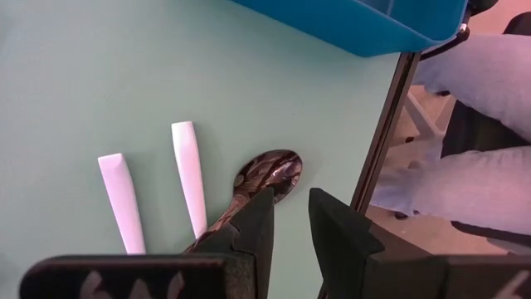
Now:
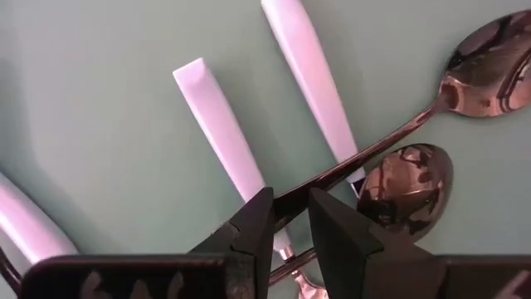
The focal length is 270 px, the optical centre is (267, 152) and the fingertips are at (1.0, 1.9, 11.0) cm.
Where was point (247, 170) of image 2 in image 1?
[135, 234]
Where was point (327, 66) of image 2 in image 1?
[200, 168]
